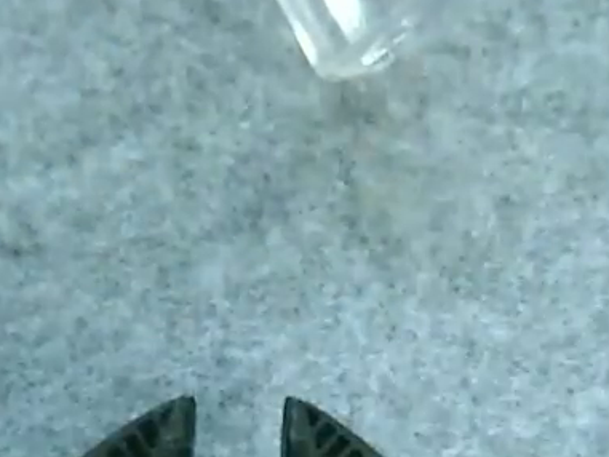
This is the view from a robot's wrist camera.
depth of the surface at (184, 424)
Answer in meters.
0.110 meters
Give me the depth of the surface at (318, 139). Answer in meters.
0.138 meters
What's the camera depth reading for the surface at (218, 11) in meters?
0.137 meters
Guess how far the surface at (347, 184) is from the lens. Answer in meters.
0.138 meters
Compute the depth of the surface at (82, 218) in camera coordinates. Answer in meters.
0.126 meters
depth of the surface at (352, 264)
Answer in meters.
0.136 meters
Work out how far the surface at (184, 424) is from the surface at (218, 11). Answer in meters.
0.075 meters
Is the surface at (40, 456) less than 0.17 meters out from the lens? Write 1 for yes and 0 for no.
1
